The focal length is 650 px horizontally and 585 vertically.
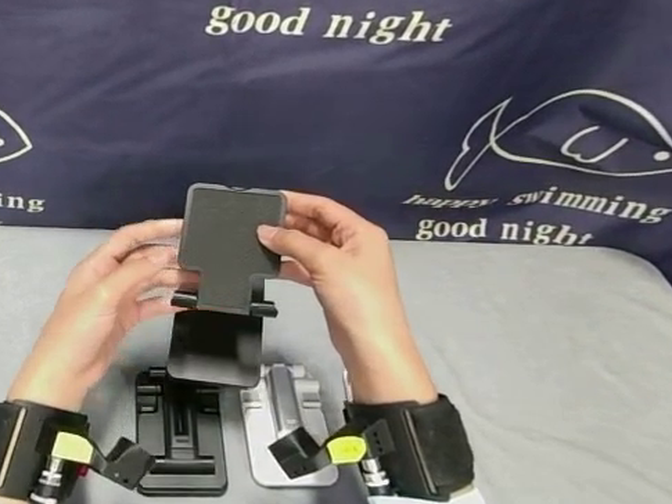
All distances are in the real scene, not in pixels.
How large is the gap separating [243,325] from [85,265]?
149 mm

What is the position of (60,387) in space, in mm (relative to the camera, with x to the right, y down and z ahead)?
(-168, 96, 379)

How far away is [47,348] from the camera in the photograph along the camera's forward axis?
0.37 meters

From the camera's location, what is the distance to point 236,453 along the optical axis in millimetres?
519

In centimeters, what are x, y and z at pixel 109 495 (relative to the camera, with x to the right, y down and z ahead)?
(-16.6, 20.5, 46.9)

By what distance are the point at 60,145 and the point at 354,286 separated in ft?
1.06

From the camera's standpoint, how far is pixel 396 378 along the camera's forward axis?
1.293 feet

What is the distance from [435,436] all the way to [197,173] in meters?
0.34

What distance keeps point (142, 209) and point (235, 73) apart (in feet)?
0.63

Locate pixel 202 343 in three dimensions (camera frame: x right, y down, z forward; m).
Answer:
(-0.101, 0.080, 0.500)

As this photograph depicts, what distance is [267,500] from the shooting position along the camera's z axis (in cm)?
50.5

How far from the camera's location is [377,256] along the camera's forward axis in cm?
42.6

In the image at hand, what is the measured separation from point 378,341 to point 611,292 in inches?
17.85

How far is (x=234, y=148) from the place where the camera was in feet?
1.94

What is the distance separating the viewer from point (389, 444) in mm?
397

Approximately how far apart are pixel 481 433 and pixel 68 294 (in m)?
0.38

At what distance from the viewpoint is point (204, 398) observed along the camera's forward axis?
53.7 cm

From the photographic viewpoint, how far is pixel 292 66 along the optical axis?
1.741 ft
